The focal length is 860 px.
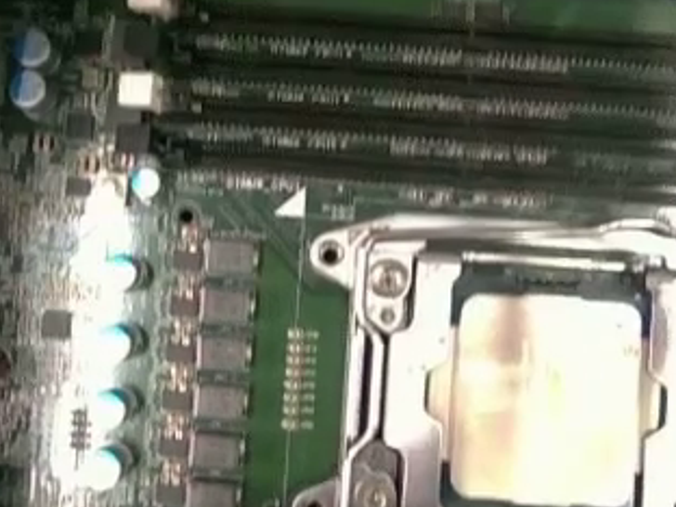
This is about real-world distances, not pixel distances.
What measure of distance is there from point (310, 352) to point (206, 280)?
0.091 feet

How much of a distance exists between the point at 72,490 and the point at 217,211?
0.229 feet

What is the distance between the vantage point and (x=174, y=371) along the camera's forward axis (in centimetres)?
18.9

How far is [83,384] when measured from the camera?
0.19 meters

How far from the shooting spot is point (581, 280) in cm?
18.7

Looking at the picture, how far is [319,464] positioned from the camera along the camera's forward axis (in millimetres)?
189

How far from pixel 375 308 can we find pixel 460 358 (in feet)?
0.07

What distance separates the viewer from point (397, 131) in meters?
0.19

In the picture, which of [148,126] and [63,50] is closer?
[148,126]

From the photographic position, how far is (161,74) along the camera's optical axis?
0.583 feet

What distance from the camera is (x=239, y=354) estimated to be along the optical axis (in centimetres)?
18.3

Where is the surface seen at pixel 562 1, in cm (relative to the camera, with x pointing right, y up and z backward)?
(5.1, 5.7, -19.4)

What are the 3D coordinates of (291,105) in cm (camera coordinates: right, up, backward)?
(-1.0, 3.3, -19.1)

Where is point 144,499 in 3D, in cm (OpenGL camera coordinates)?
(-4.3, -5.4, -18.8)

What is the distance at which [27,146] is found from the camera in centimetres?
19.2

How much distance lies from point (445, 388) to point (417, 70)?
71 mm

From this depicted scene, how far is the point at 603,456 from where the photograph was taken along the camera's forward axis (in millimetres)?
183

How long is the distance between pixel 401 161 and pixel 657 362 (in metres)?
0.07

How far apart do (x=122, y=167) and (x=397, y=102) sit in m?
0.06
